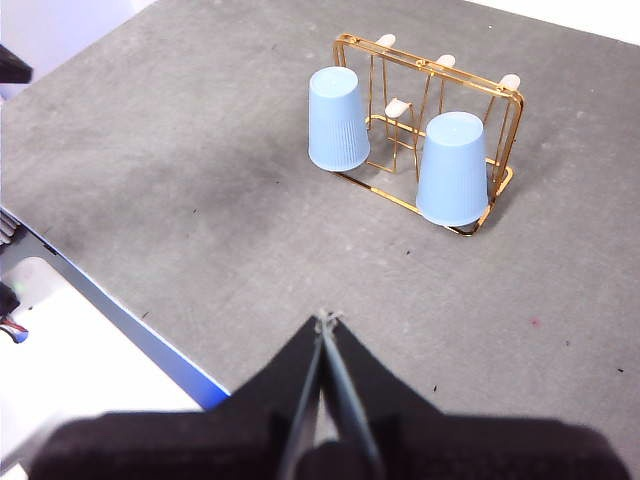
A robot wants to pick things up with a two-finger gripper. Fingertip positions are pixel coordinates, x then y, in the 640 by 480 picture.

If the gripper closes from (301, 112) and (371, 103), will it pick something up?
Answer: Yes

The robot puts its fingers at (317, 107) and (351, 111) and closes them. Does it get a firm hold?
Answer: No

